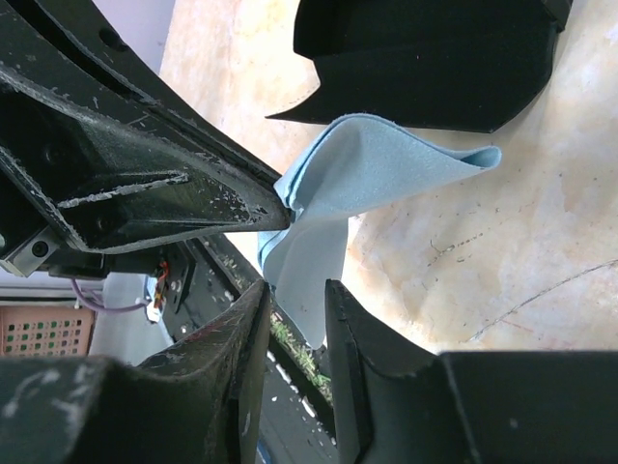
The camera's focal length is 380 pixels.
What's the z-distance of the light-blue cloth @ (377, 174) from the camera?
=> approx. 107 mm
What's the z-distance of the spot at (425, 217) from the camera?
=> approx. 196 mm
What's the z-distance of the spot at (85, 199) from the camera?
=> approx. 128 mm
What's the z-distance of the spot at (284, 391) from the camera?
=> approx. 272 mm
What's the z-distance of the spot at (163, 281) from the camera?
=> approx. 465 mm
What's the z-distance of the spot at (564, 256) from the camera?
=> approx. 144 mm
